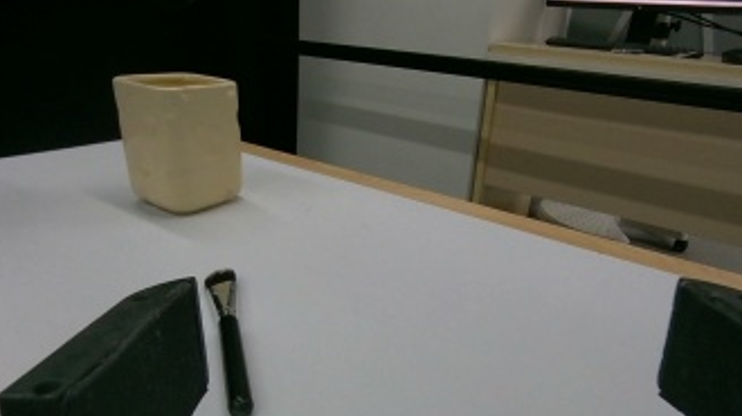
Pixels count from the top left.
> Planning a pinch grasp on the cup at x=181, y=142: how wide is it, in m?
Approx. 0.096 m
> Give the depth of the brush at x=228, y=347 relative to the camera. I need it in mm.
Approx. 255 mm
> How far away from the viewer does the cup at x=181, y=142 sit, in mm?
Approx. 403 mm
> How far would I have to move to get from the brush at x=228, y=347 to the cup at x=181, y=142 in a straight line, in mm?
Approx. 224 mm
